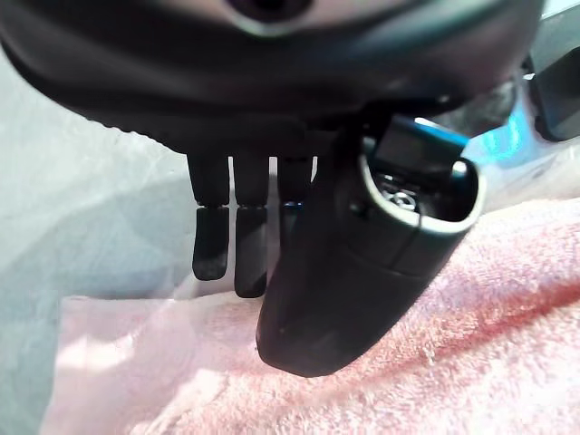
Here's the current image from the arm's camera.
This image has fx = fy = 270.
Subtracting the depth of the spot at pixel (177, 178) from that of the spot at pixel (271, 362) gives -10.9 cm.
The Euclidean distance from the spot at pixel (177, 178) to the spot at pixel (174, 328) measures 10.3 cm.
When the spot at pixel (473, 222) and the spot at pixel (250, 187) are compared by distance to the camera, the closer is the spot at pixel (473, 222).
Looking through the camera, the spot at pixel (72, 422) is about 17.0 cm away.
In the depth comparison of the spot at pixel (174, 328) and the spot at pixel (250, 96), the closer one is the spot at pixel (250, 96).
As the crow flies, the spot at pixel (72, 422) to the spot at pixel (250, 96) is 23.2 cm.
